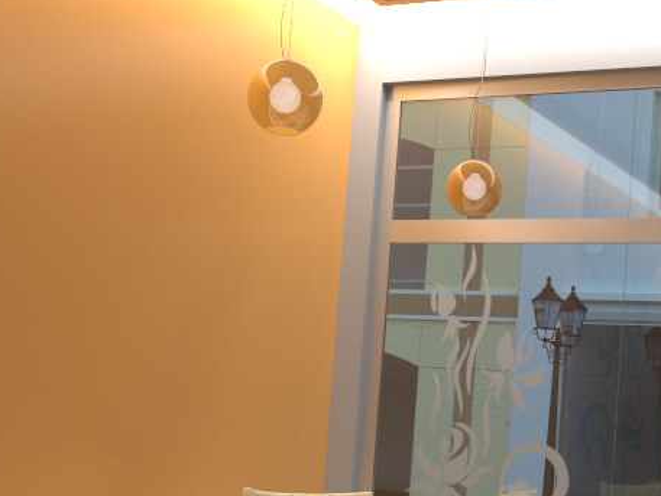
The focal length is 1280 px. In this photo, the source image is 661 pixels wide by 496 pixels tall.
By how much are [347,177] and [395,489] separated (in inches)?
78.0

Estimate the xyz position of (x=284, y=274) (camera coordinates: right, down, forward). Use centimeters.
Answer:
(-26, 15, 756)

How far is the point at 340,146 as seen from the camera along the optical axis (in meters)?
8.10

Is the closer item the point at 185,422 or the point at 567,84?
the point at 185,422

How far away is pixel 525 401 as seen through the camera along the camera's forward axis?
291 inches

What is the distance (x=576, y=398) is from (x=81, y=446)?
2.80 metres

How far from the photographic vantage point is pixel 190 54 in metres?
6.83

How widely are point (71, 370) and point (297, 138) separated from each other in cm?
226

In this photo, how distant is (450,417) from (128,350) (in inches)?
85.3

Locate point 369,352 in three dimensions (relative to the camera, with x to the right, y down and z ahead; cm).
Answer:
(24, 65, 798)

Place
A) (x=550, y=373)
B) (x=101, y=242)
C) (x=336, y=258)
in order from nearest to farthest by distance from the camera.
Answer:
1. (x=101, y=242)
2. (x=550, y=373)
3. (x=336, y=258)

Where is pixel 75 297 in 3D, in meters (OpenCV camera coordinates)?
(-1.17, 0.23, 6.09)

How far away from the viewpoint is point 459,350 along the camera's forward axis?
7670 millimetres

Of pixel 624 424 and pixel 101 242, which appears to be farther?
pixel 624 424

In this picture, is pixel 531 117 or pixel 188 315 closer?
pixel 188 315

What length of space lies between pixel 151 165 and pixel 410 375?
2206 mm

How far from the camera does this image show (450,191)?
6671mm

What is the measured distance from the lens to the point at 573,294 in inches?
289

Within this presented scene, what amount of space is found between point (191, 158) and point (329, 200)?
53.7 inches

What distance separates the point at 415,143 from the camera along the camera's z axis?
8.05 m

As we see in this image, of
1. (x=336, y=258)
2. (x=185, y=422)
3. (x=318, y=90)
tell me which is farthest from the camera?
(x=336, y=258)

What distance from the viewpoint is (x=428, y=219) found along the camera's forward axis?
26.0 ft

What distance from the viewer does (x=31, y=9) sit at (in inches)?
231
